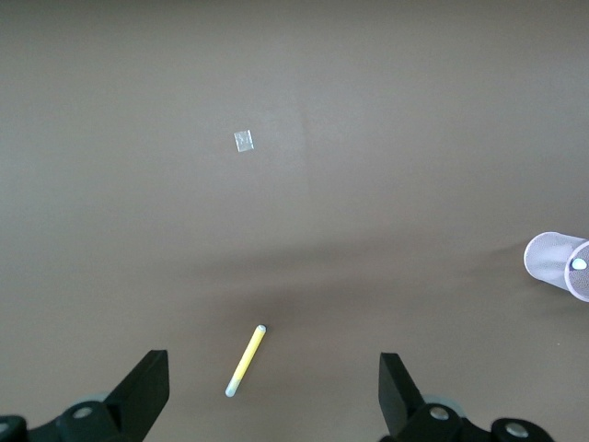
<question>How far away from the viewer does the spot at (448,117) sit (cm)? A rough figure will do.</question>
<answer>55 cm</answer>
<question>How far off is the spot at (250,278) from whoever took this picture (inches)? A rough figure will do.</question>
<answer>23 in</answer>
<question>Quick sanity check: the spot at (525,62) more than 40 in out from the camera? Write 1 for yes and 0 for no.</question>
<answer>0</answer>
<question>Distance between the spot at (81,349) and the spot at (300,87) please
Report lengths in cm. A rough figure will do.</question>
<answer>55 cm</answer>
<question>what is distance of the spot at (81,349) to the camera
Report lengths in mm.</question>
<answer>584 mm</answer>
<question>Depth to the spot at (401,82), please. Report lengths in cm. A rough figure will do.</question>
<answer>54 cm</answer>
